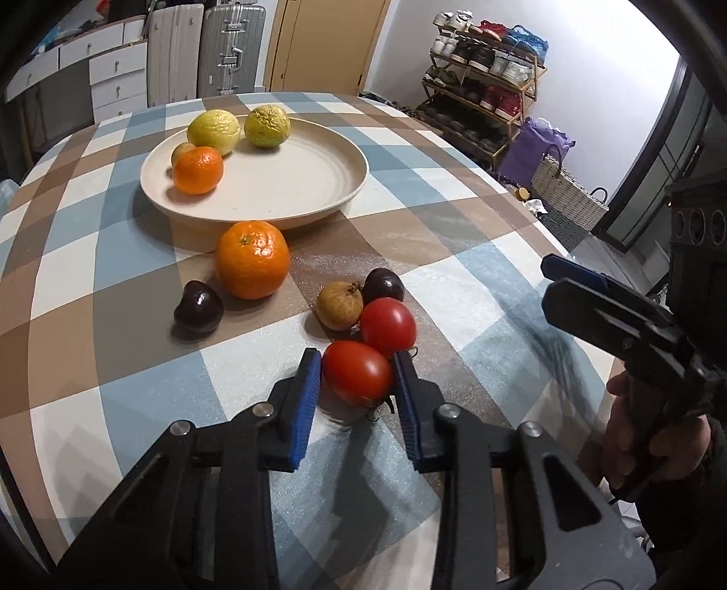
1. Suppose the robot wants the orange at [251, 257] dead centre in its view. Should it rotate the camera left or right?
left
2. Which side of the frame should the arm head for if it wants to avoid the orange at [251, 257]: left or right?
right
